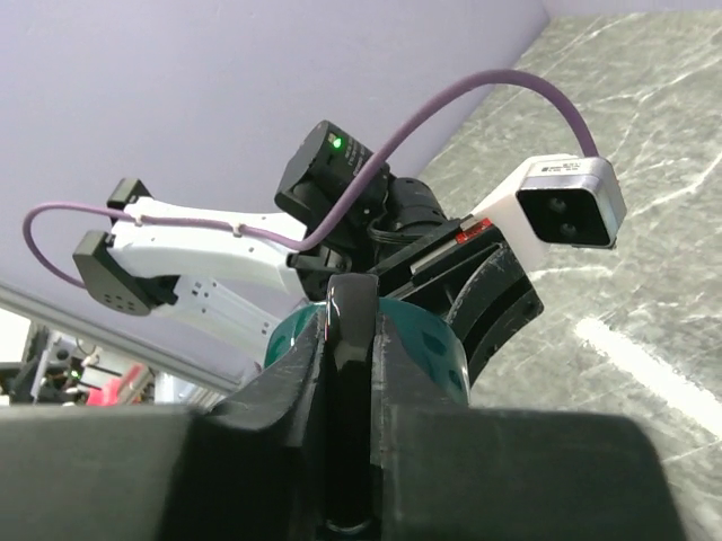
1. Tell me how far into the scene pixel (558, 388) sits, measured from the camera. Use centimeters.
48.8
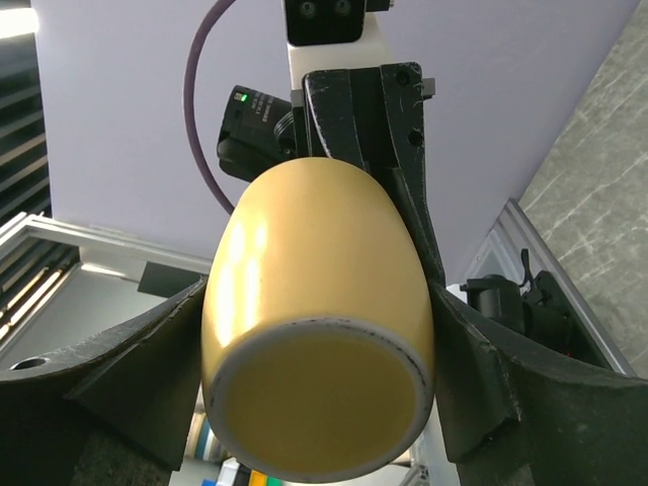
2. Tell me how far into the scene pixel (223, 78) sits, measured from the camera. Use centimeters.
64.8
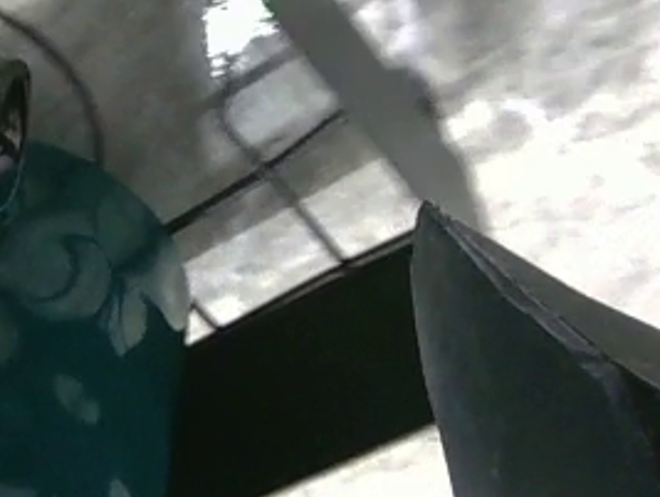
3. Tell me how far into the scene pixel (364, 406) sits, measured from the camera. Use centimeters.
19.6
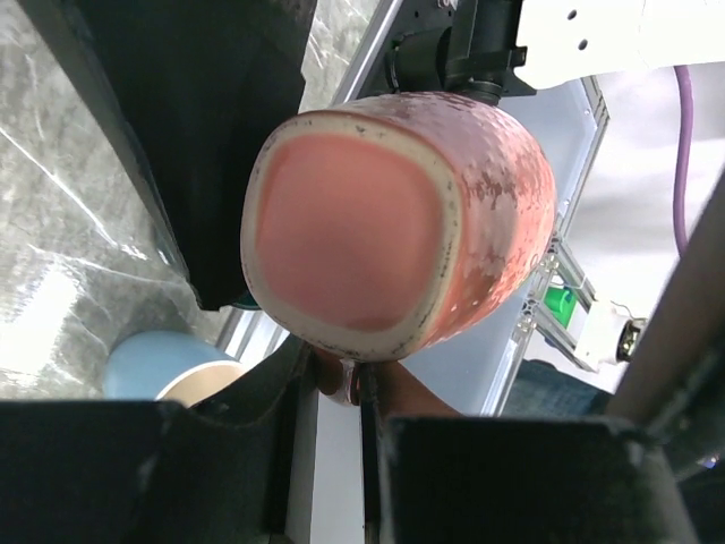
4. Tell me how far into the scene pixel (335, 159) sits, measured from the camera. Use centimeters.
7.5
